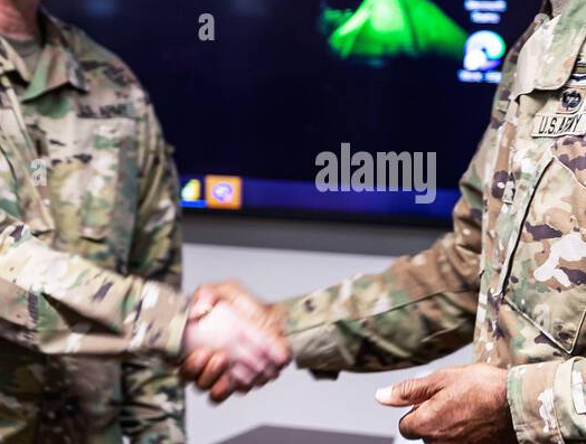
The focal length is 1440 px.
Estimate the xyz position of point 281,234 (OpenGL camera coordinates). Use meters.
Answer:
(-0.02, -0.02, -2.88)

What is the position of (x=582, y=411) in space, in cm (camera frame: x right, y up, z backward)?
(28, -18, -137)

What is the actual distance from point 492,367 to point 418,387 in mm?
79

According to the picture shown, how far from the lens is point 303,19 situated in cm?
279

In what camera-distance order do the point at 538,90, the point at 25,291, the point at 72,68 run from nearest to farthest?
the point at 538,90, the point at 25,291, the point at 72,68

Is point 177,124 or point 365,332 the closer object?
point 365,332

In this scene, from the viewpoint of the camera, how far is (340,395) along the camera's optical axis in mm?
2885

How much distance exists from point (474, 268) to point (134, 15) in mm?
1268

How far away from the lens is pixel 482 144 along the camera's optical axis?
1.81 metres

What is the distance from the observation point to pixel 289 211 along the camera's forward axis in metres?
2.82

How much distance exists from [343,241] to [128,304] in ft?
3.50

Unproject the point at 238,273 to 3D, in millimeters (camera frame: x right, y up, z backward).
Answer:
(-109, -104, -2927)

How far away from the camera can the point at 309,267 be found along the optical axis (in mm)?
2862

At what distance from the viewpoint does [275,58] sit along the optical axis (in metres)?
2.82

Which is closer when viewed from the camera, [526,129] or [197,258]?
[526,129]

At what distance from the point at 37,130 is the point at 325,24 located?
85 cm

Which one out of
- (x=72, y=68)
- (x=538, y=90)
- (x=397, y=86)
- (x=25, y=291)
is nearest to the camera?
(x=538, y=90)

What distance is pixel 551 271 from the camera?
147 centimetres

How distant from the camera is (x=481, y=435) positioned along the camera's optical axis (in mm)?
1454

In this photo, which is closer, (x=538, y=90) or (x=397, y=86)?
(x=538, y=90)

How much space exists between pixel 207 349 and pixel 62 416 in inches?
13.4

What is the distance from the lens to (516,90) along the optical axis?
1.62m

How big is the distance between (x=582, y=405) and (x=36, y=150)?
991 mm
